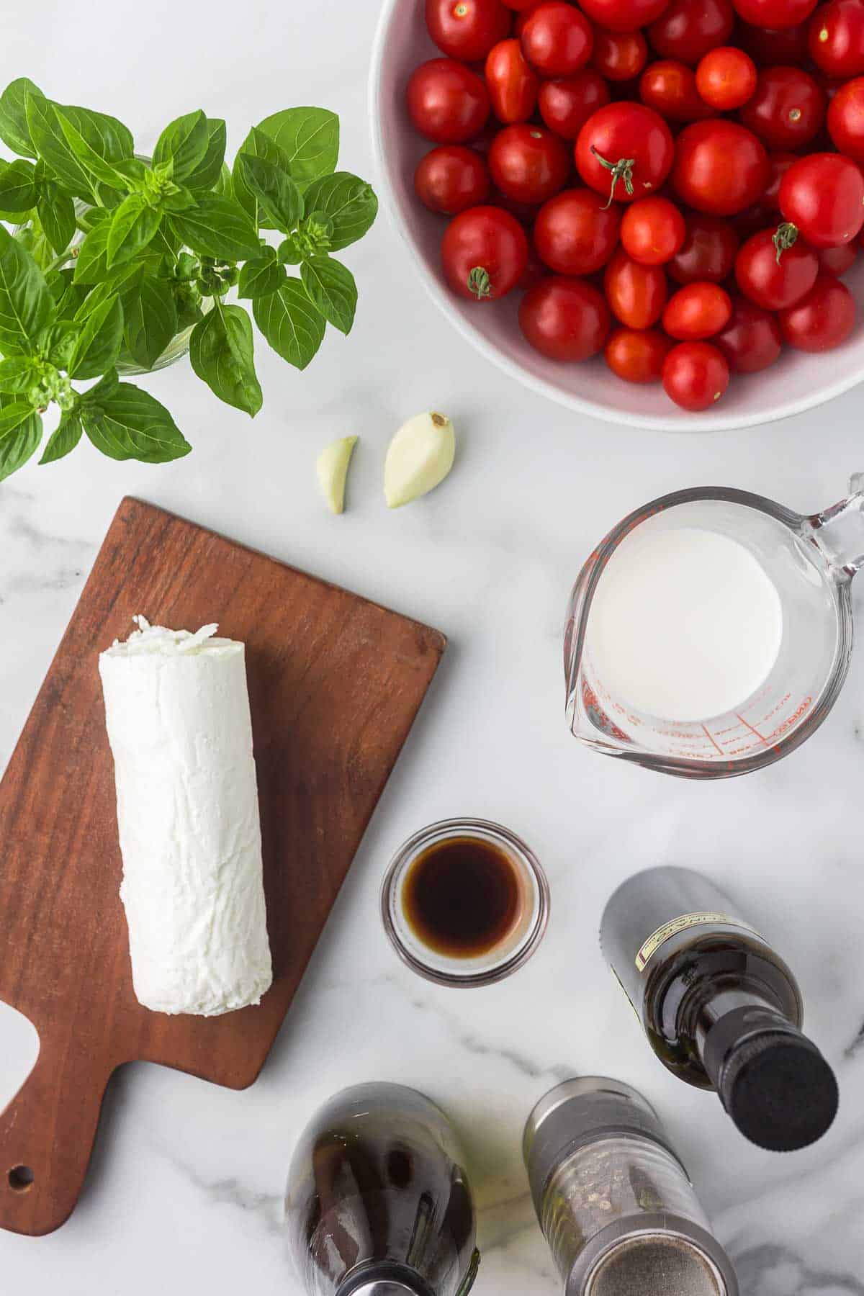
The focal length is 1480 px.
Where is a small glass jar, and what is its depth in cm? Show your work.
Position in the image: (502, 947)
Endpoints: (387, 934), (546, 880)
Span in pixels = sqrt((546 - 387)^2 + (934 - 880)^2) = 168 px
Actual span: about 6.0 cm
Depth = focal length * actual span / span in pixels = 1480 * 6.0 / 168 = 52.9 cm
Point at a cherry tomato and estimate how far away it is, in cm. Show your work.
Position in the image: (625, 150)
Endpoints: (595, 188), (654, 111)
Span in pixels = sqrt((654 - 595)^2 + (188 - 111)^2) = 97 px
Actual span: about 2.9 cm
Depth = focal length * actual span / span in pixels = 1480 * 2.9 / 97 = 44.2 cm
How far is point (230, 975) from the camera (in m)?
0.510
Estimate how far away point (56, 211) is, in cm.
41.6
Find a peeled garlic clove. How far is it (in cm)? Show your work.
Position in the image: (419, 458)
Endpoints: (389, 507), (443, 415)
Span in pixels = sqrt((443 - 389)^2 + (507 - 415)^2) = 107 px
Actual span: about 3.8 cm
Depth = focal length * actual span / span in pixels = 1480 * 3.8 / 107 = 52.6 cm
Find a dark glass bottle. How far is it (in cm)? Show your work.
Position in the image: (719, 1004)
Endpoints: (628, 880), (812, 1140)
Span in pixels = sqrt((812 - 628)^2 + (1140 - 880)^2) = 319 px
Actual span: about 9.9 cm
Depth = focal length * actual span / span in pixels = 1480 * 9.9 / 319 = 45.9 cm
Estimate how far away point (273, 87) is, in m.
0.517
